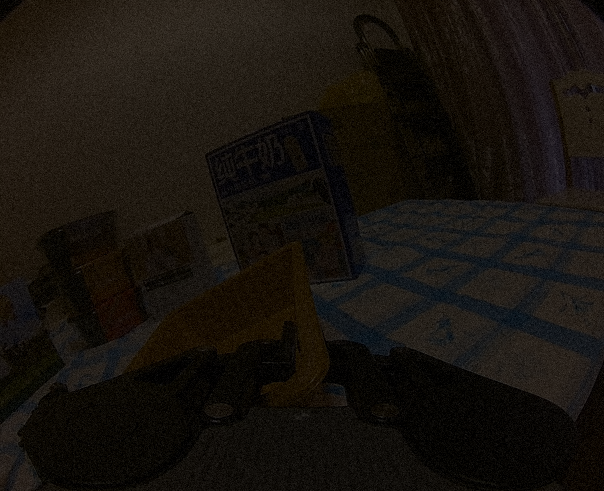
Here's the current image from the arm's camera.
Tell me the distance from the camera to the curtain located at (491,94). 110.6 cm.
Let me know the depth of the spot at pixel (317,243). 46.2 cm.
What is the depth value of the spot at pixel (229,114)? 123.4 cm.
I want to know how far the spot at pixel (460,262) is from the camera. 38.8 cm.
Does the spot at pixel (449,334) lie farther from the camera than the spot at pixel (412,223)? Nope.
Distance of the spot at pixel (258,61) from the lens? 122.4 cm.
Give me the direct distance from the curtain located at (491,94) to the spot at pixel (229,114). 144.2 cm.
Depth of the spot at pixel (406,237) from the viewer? 58.6 cm.
